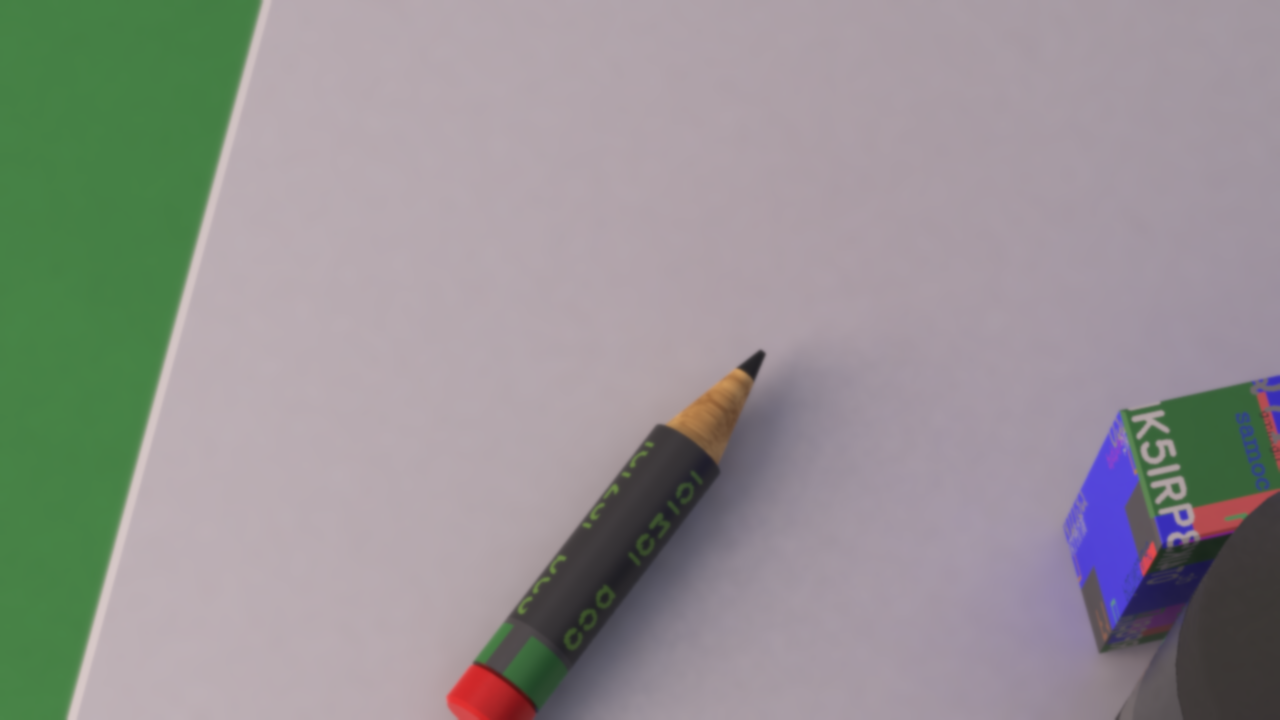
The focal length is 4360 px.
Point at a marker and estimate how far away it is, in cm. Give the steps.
Location: (603, 558)
Opposite edges: (586, 516), (649, 565)
Size in the image = sqrt((649 - 586)^2 + (565 - 516)^2) = 80 px
True size: about 1.5 cm
Distance from the camera = focal length * true size / size in the image = 4360 * 1.5 / 80 = 81.8 cm
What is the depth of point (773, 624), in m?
0.843
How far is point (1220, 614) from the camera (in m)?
0.698
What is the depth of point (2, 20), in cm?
172.5
